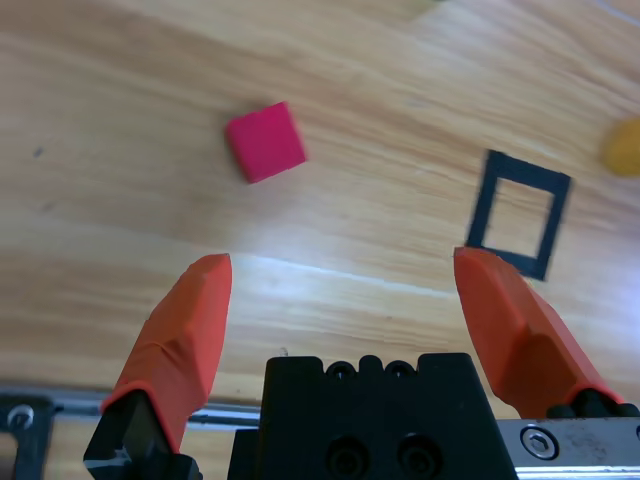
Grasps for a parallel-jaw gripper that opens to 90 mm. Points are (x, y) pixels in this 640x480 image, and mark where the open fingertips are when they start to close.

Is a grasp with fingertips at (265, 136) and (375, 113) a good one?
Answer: No

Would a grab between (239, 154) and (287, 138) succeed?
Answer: No

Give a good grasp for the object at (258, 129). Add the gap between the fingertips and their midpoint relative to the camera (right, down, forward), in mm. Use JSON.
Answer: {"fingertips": [[221, 162], [303, 130]], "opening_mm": 62, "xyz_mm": [-39, -68, 275]}

